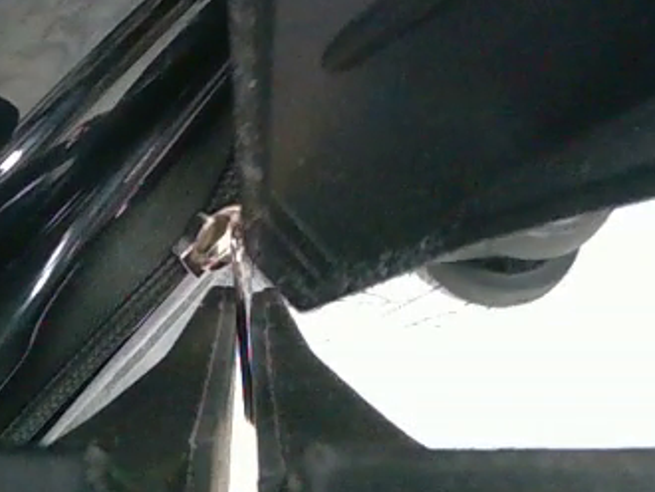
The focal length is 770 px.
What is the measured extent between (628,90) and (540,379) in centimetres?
20.4

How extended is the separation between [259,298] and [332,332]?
0.430 ft

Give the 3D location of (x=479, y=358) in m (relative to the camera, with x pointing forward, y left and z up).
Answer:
(0.266, -0.049, -0.036)

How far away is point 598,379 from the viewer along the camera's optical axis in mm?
264

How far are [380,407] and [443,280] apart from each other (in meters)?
0.046

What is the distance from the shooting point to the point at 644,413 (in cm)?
26.0

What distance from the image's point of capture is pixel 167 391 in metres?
0.095

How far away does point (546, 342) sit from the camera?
0.883 ft

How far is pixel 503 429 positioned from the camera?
25.7 cm

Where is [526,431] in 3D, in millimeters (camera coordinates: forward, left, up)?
(257, -62, -58)

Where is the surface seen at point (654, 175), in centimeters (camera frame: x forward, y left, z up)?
(7.0, -2.8, 0.6)

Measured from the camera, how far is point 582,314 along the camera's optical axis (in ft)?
0.896

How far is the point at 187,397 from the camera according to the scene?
0.092 metres

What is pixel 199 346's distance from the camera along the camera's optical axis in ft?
0.365

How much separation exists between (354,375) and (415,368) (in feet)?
0.068

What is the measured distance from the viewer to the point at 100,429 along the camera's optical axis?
0.273 ft
